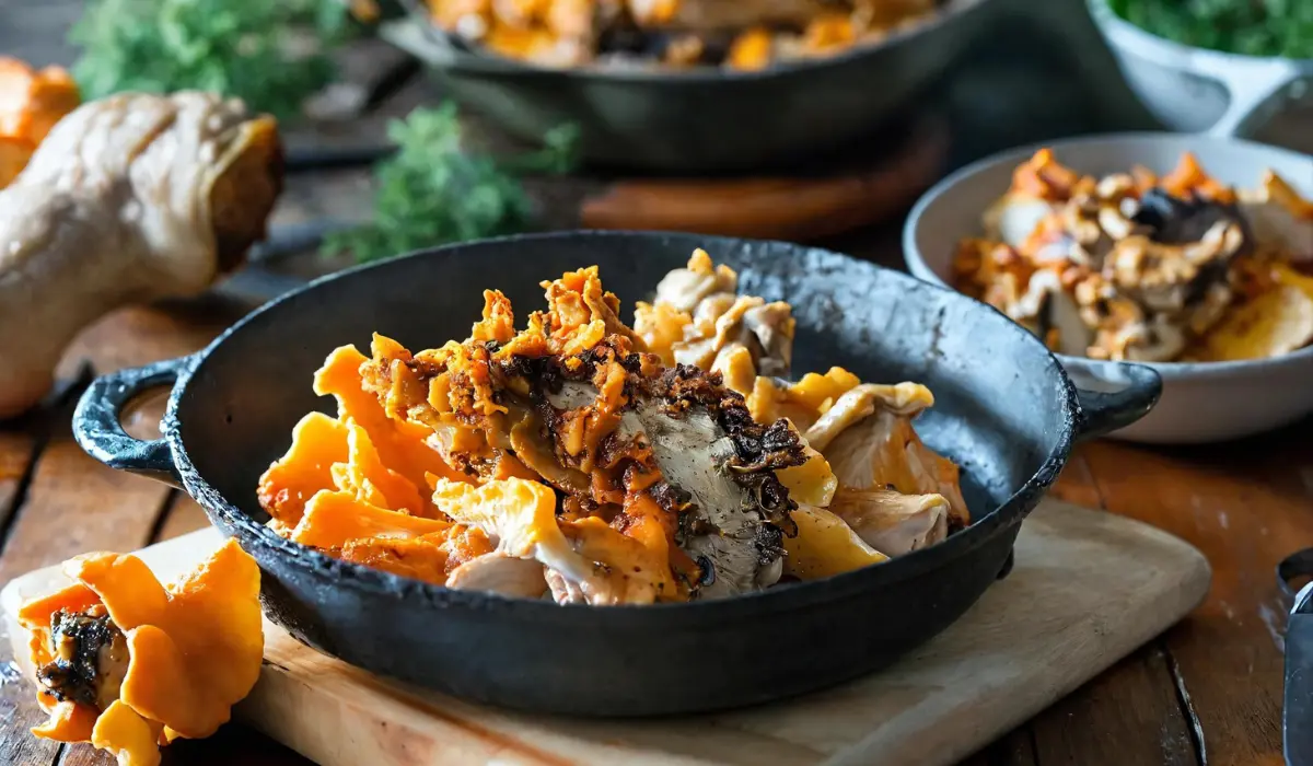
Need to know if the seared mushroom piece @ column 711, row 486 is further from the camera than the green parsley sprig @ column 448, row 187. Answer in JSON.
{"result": false}

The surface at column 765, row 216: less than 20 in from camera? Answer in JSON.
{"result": false}

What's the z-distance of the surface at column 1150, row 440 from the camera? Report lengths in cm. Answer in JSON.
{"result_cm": 72.9}

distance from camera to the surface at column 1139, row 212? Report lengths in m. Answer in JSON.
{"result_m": 0.753}

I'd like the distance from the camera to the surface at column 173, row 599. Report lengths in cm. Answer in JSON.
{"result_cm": 53.5}

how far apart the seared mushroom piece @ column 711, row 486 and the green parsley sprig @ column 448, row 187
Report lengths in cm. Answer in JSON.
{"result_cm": 38.8}

